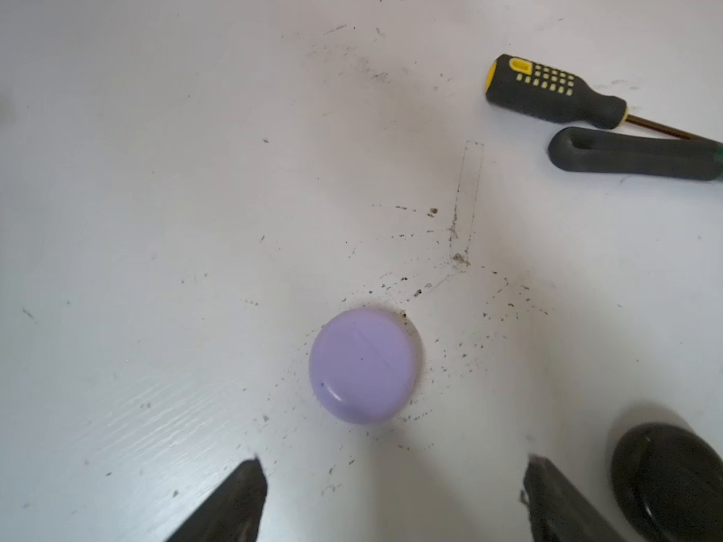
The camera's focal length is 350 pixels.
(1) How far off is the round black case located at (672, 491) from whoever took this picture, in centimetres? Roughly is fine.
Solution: 13 centimetres
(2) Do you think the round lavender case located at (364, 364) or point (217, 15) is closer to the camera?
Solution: the round lavender case located at (364, 364)
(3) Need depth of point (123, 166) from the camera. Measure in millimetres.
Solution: 224 millimetres
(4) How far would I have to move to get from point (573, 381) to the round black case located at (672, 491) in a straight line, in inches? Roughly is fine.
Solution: 2 inches
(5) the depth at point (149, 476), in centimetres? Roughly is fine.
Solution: 16 centimetres
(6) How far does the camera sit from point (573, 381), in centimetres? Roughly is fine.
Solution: 17 centimetres
